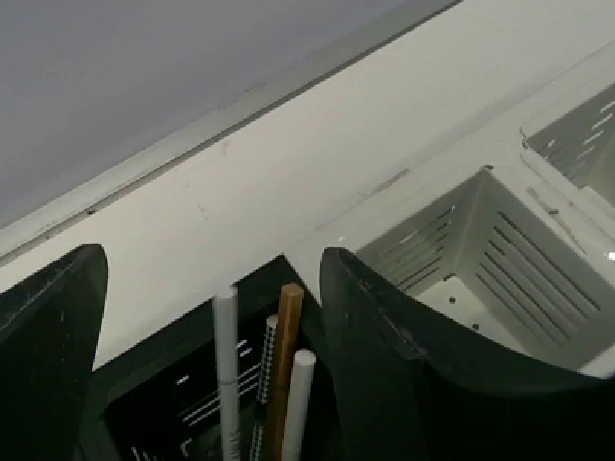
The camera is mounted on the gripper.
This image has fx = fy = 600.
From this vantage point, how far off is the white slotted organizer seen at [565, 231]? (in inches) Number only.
8.3
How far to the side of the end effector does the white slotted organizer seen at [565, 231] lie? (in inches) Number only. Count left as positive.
-4.8
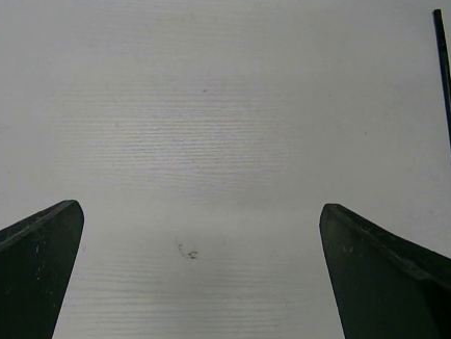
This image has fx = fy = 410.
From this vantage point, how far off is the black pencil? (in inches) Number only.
13.2
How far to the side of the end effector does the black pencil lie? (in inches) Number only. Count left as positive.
-7.6
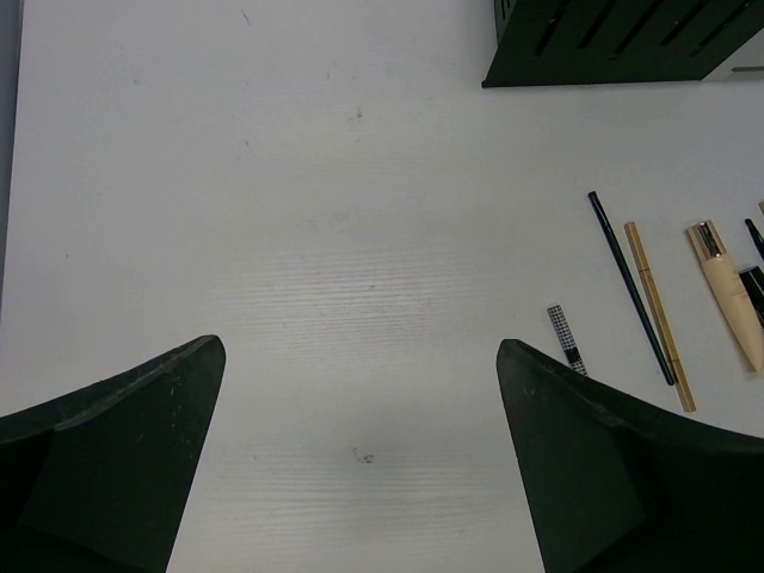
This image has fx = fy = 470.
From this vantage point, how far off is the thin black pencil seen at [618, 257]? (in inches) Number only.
14.5
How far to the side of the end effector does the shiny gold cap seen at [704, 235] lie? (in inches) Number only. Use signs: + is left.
-10.2
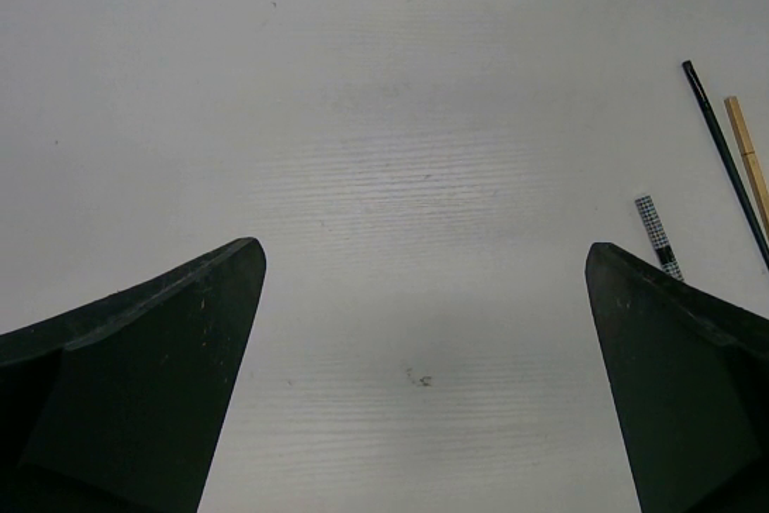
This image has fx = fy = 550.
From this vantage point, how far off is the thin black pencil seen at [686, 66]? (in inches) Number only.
14.7
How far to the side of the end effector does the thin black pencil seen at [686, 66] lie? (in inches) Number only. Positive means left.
-6.7
